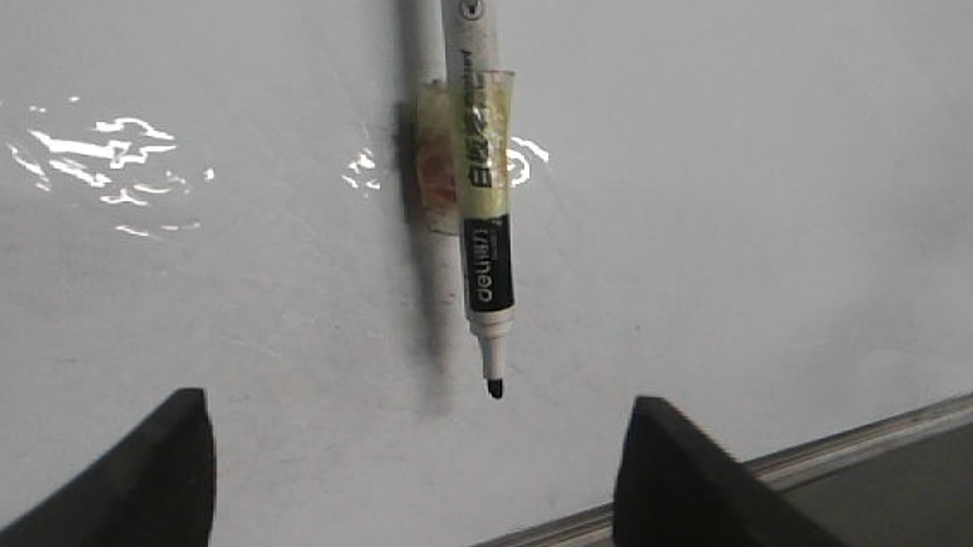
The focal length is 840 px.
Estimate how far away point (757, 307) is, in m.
0.38
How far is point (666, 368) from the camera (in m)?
0.34
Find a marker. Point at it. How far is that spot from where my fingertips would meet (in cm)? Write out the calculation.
Where the fingertips would meet: pixel (421, 452), depth ≈ 11.6 cm
Marker: pixel (478, 83), depth ≈ 23.1 cm
Forward = object depth - fingertip depth = 23.1 - 11.6 = 11.5 cm
Right of the fingertips ≈ 1.5 cm
Down from the fingertips ≈ -6.8 cm
Distance = √(forward² + right² + down²) = √(11.5² + 1.5² + (-6.8)²) = 13.4 cm
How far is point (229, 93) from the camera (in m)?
0.22
